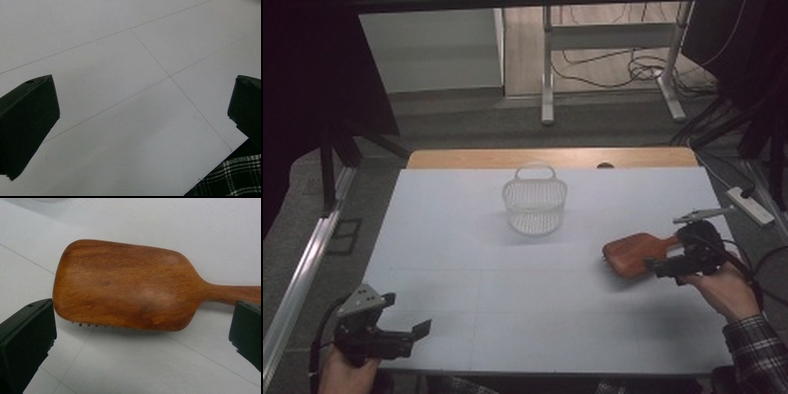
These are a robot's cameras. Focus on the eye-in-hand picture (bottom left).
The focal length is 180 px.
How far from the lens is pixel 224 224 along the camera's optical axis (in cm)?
22.8

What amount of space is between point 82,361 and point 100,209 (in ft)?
0.663

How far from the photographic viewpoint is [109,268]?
157mm

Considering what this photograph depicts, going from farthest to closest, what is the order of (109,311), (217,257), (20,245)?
(20,245) → (217,257) → (109,311)

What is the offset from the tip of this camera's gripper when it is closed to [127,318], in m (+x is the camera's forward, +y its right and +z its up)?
(0.038, -0.009, -0.013)

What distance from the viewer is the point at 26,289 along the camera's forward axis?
21.1cm

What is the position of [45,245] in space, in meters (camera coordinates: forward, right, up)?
(0.232, -0.114, 0.068)

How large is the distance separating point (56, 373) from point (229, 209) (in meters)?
0.288

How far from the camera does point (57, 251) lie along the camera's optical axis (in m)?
0.228

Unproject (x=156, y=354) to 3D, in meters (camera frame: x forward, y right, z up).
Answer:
(0.179, 0.026, -0.059)

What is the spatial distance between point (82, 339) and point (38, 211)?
0.657 feet

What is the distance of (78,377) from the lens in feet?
0.576

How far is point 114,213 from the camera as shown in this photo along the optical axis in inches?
9.65

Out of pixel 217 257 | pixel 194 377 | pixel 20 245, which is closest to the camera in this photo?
pixel 194 377

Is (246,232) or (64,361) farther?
(246,232)

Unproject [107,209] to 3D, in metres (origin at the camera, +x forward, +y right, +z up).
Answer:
(0.249, -0.033, 0.123)

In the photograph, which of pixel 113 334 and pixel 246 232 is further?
pixel 246 232

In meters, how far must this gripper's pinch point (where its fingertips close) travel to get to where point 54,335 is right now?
0.052

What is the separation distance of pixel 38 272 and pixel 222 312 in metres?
0.220

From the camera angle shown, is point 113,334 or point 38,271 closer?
point 113,334

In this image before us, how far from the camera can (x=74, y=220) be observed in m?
0.244

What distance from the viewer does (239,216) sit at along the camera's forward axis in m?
0.231

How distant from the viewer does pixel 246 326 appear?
0.275 ft

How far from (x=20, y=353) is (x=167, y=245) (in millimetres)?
200

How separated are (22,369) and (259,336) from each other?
0.097 m

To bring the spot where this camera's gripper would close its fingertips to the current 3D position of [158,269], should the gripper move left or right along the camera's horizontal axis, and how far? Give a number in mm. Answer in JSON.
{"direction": "right", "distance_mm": 19}

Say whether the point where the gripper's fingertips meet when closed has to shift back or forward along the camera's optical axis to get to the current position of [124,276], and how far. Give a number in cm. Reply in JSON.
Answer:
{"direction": "forward", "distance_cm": 4.3}
